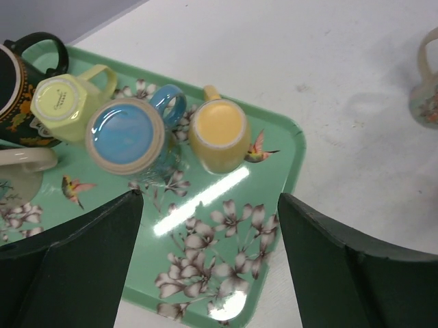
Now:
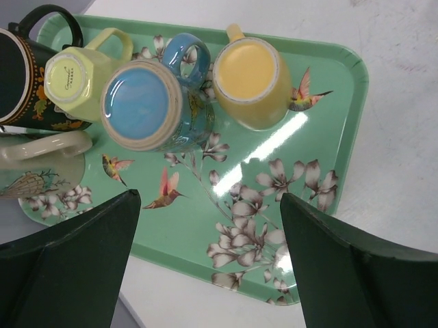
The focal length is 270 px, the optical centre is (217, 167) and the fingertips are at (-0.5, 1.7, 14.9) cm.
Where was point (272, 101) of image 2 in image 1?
[236, 151]
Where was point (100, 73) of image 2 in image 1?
[91, 102]
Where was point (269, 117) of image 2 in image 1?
[229, 164]
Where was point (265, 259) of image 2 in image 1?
[210, 291]
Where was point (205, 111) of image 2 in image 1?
[176, 150]
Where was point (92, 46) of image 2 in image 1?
[85, 77]
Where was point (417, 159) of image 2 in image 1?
[336, 212]
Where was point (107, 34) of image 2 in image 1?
[99, 70]
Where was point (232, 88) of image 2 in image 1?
[207, 135]
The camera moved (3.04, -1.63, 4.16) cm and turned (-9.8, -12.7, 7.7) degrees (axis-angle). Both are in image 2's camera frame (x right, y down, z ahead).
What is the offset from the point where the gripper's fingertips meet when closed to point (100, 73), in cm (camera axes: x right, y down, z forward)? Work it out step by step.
In image 1: (91, 102)
Lens distortion: small
With the camera's turn undone = (91, 102) rotated by (9.8, 12.7, -7.7) degrees = (143, 71)
Parallax in x = 143 - 100 = 43 px
Pixels from centre = 143 - 217 = -74 px
Depth = (focal length * move right - pixels from centre * move ahead) / parallax = (270 * 3.04 - (-74) * 4.16) / 43 = (820.8 - (-307.84)) / 43 = 1128.64 / 43 = 26.2 cm
Right of the camera = (x - centre x) * depth / focal length = (100 - 217) * 26.2 / 270 = -11.4 cm
Down from the camera = (y - centre y) * depth / focal length = (73 - 167) * 26.2 / 270 = -9.1 cm
Offset = (right, down, depth) - fingertips = (-11.4, -9.1, 26.2) - (-0.5, 1.7, 14.9) = (-10.9, -10.8, 11.3) cm
If I closed now, would that point be between the fingertips? no
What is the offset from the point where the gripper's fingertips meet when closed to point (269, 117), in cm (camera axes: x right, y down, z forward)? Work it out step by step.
In image 1: (229, 164)
Lens distortion: small
With the camera's turn undone = (229, 164) rotated by (9.8, 12.7, -7.7) degrees = (288, 110)
Parallax in x = 288 - 269 = 19 px
Pixels from centre = 288 - 217 = 71 px
Depth = (focal length * move right - pixels from centre * move ahead) / parallax = (270 * 3.04 - 71 * 4.16) / 19 = (820.8 - 295.36) / 19 = 525.44 / 19 = 27.7 cm
Right of the camera = (x - centre x) * depth / focal length = (269 - 217) * 27.7 / 270 = 5.3 cm
Down from the camera = (y - centre y) * depth / focal length = (117 - 167) * 27.7 / 270 = -5.1 cm
Offset = (right, down, depth) - fingertips = (5.3, -5.1, 27.7) - (-0.5, 1.7, 14.9) = (5.8, -6.8, 12.8) cm
If I closed now, would that point be between the fingertips? no
